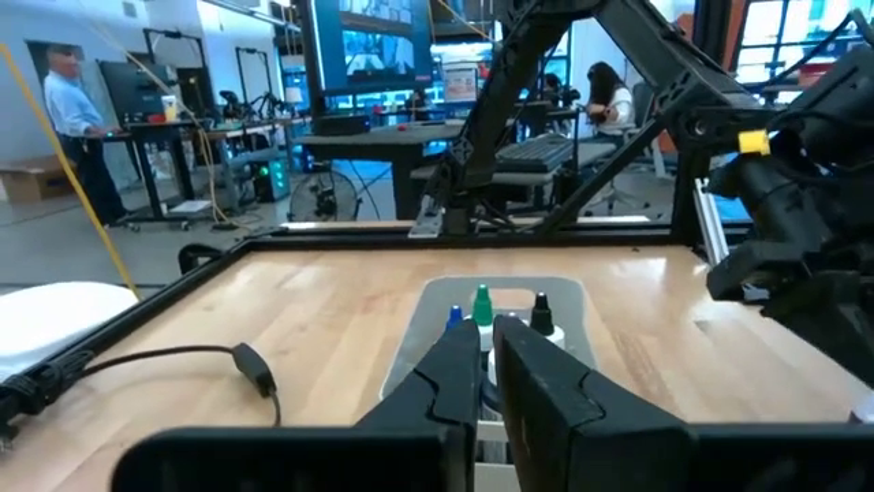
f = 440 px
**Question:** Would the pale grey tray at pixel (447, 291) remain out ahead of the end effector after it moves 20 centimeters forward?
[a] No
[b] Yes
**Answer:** b

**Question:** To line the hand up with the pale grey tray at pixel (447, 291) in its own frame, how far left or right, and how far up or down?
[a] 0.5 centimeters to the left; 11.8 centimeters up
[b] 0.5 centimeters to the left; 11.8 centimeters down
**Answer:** b

